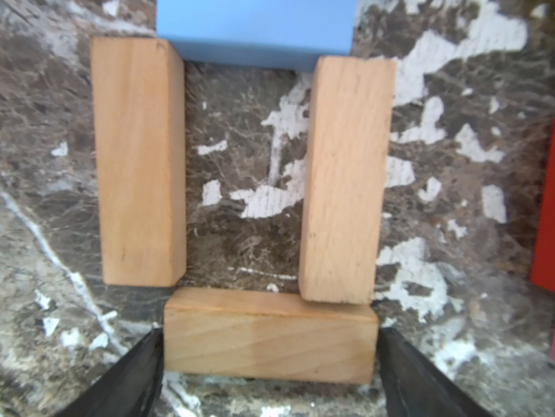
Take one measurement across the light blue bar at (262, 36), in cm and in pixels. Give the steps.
Real span ≈ 6.0 cm
Opposite edges: (158, 36), (352, 36)
Apparent span = 352 - 158 = 194 px
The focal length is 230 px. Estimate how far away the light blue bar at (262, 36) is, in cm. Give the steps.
Depth = focal length * real span / apparent span = 230 * 6.0 / 194 = 7.1 cm
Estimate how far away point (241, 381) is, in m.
0.10
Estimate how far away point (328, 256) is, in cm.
8.0
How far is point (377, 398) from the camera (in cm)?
10.1
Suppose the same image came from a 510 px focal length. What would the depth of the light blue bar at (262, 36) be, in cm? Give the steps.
Depth = focal length * real span / apparent span = 510 * 6.0 / 194 = 15.8 cm
